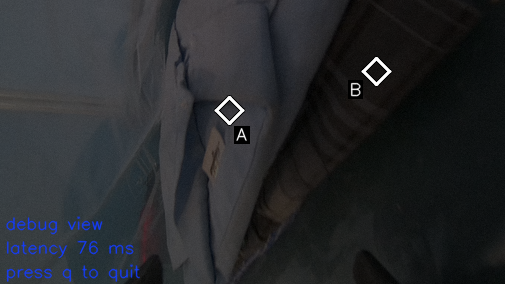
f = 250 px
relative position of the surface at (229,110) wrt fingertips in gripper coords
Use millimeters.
Estimate: 15 millimeters left, 40 millimeters up and 61 millimeters forward.

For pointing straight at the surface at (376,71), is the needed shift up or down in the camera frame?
Go up.

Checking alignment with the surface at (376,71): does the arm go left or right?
From what I can see, right.

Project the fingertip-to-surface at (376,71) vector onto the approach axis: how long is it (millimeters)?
Roughly 25 millimeters.

